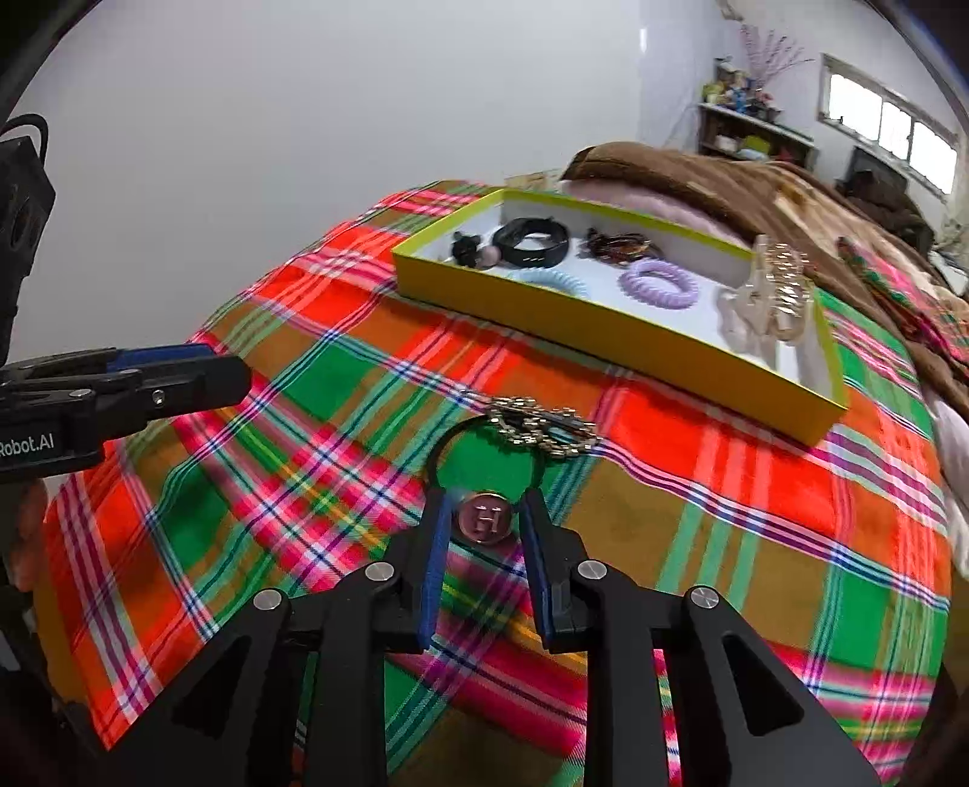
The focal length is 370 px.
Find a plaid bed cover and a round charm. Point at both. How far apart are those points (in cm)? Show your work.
Plaid bed cover: pixel (291, 487), depth: about 14.9 cm
Round charm: pixel (482, 514), depth: about 12.9 cm
Difference in the image plane: about 8.6 cm
Depth difference = 14.9 - 12.9 = 2.0 cm
Straight-line distance = sqrt(difference in the image plane^2 + depth difference^2) = sqrt(8.6^2 + 2.0^2) = 8.8 cm
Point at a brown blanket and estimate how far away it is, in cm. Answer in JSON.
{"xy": [758, 198], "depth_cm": 41.6}
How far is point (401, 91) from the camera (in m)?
0.682
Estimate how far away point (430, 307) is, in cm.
23.0
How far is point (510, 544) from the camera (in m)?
0.128
